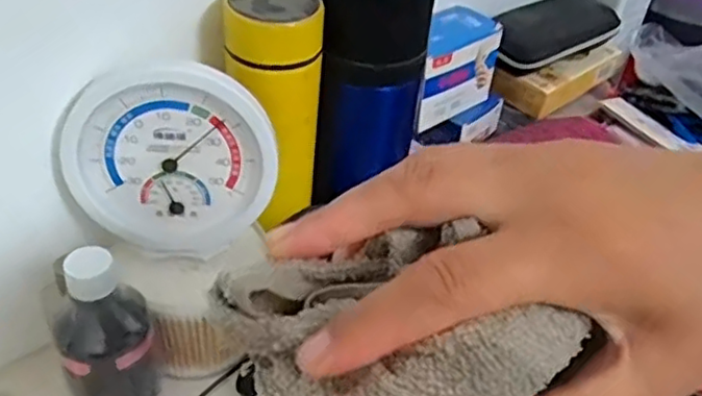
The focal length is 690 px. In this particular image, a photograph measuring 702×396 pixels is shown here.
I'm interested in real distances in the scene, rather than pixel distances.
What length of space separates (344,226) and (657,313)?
0.089 meters

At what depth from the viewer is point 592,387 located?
0.615 feet

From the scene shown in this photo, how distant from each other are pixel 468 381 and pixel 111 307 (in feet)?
0.933

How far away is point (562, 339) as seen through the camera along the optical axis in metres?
0.184

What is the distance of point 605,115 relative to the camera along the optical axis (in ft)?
2.152

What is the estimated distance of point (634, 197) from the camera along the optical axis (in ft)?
0.619

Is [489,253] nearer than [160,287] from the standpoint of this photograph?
Yes

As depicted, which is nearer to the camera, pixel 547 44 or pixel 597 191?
pixel 597 191

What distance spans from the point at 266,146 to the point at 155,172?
7.2 cm

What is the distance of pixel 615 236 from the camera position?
0.179 metres

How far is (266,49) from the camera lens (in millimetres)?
423

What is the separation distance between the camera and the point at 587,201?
18.4 centimetres

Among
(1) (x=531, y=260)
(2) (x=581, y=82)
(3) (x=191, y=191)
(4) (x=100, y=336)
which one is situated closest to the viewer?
(1) (x=531, y=260)

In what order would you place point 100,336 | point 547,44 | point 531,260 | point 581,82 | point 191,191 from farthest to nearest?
point 581,82 → point 547,44 → point 191,191 → point 100,336 → point 531,260

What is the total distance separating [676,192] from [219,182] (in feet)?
1.010

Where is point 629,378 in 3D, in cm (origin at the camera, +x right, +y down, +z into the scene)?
(7.5, 4.9, 18.6)

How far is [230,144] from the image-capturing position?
43.2 centimetres

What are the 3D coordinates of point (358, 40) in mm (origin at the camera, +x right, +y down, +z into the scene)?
(5, -106, 461)

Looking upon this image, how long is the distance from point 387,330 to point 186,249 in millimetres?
310

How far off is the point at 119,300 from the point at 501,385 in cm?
28.9

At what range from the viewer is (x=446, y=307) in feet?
0.573

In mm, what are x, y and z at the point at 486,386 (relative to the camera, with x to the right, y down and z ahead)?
(34, 47, 173)

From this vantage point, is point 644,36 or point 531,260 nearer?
point 531,260
